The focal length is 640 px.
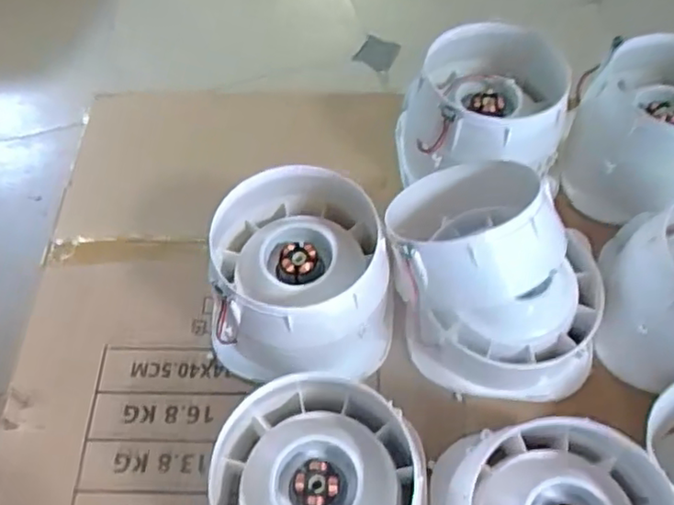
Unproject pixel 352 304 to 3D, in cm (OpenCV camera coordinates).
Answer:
(1.0, 3.3, 40.7)

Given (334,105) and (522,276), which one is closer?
(522,276)

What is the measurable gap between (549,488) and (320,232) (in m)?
0.22

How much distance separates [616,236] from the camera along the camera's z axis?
505 millimetres

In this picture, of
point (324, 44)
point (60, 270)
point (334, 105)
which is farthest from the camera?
point (324, 44)

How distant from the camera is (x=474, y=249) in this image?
1.363ft

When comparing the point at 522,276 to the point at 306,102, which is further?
the point at 306,102

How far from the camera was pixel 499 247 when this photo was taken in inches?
16.33

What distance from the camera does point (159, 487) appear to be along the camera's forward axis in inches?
17.23

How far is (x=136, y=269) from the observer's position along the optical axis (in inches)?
20.48

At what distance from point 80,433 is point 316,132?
0.32 metres

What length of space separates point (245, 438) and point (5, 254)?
834 millimetres

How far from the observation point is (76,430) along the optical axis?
0.46 meters

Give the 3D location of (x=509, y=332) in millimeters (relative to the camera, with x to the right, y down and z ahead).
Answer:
(115, 54, 431)

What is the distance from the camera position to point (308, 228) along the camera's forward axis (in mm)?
458

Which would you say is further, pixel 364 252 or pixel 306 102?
pixel 306 102

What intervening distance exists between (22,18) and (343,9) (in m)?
0.79

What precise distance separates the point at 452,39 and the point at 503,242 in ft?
0.66

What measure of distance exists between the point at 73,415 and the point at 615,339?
40.0 cm

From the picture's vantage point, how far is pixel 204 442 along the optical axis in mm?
452

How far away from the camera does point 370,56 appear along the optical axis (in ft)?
4.28

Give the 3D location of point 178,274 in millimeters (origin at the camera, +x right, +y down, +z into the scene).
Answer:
(-128, 17, 521)

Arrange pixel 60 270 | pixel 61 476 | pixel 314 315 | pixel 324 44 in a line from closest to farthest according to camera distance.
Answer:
pixel 314 315 → pixel 61 476 → pixel 60 270 → pixel 324 44
